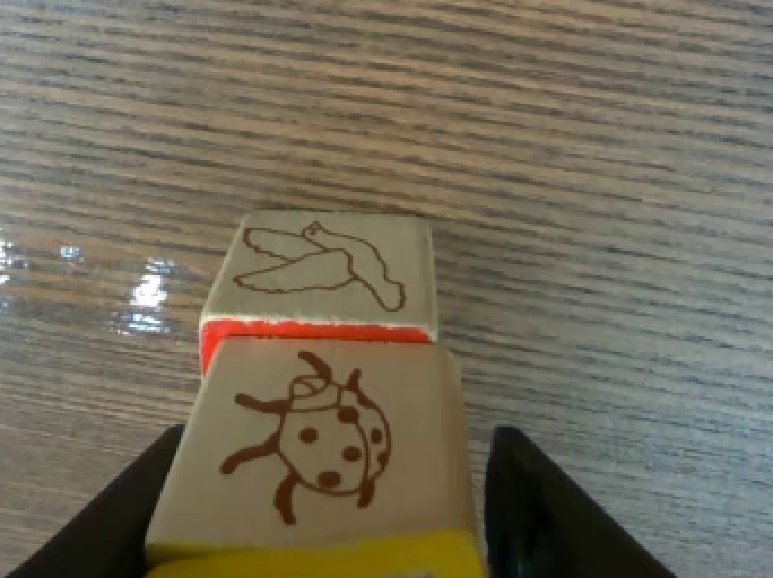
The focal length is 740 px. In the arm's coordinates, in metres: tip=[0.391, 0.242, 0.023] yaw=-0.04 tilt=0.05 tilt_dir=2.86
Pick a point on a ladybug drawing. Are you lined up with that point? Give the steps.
Ladybug drawing: pixel (331, 441)
Going straight down, the gripper lands at: (355, 319)
Error right in the picture ≈ -0.001 m
Error up in the picture ≈ 0.015 m, ignoring height (the point only appears below the landing spot because of the viewpoint)
Picture right, in the arm's axes = (cos(yaw), sin(yaw)) = (cos(-0.04), sin(-0.04)) = (0.999, -0.040)
Picture up, in the arm's axes = (-sin(yaw), cos(yaw)) = (0.040, 0.999)
Move = error right * picture right + error up * picture up = -0.001 * (0.999, -0.040) + 0.015 * (0.040, 0.999) = (0.000, 0.015) m
Goal = tip + move = (0.391, 0.242) + (0.000, 0.015) = (0.391, 0.257) m
Length of the move = sqrt(0.000^2 + 0.015^2) = 0.015 m
Lined up (within 0.02 m)? 0.015 < 0.02, so yes
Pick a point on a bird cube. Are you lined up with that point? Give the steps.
Bird cube: pixel (324, 276)
Going straight down, the gripper lands at: (355, 319)
Error right in the picture ≈ -0.004 m
Error up in the picture ≈ 0.020 m
Picture right, in the arm's axes = (cos(yaw), sin(yaw)) = (cos(-0.04), sin(-0.04)) = (0.999, -0.040)
Picture up, in the arm's axes = (-sin(yaw), cos(yaw)) = (0.040, 0.999)
Move = error right * picture right + error up * picture up = -0.004 * (0.999, -0.040) + 0.020 * (0.040, 0.999) = (-0.003, 0.020) m
Goal = tip + move = (0.391, 0.242) + (-0.003, 0.020) = (0.388, 0.262) m
Length of the move = sqrt((-0.003)^2 + 0.020^2) = 0.02022 m
Lined up (within 0.02 m)? 0.02022 >= 0.02, so no
